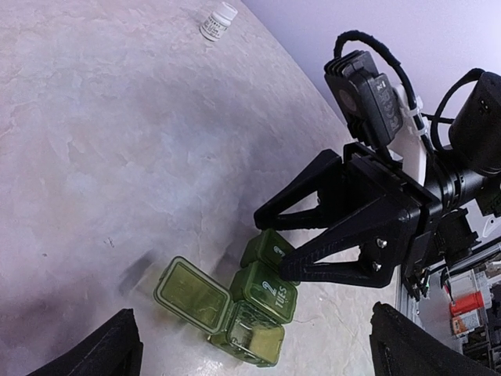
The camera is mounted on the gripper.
Side of the white bottle at (218, 23) with respect to the end effector: left or right? Tell me briefly.
Left, no doubt.
Please estimate how far the white bottle at (218, 23) lies ahead of the gripper tips along its pointing axis. Answer in a sentence.
That'd be 30.5 cm.
